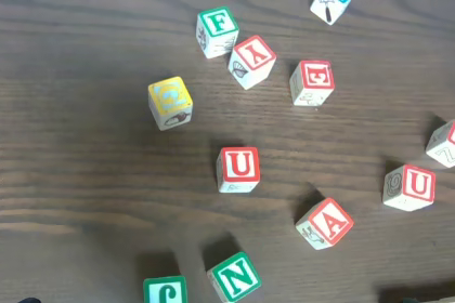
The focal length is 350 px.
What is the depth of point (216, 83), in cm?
34.1
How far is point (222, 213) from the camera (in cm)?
30.6
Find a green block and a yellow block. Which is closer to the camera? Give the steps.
Green block: at (165, 288), depth ≈ 25.3 cm
Yellow block: at (170, 96), depth ≈ 29.6 cm
Compare the depths: 25.3 < 29.6
Closer: green block
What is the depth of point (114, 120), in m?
0.316
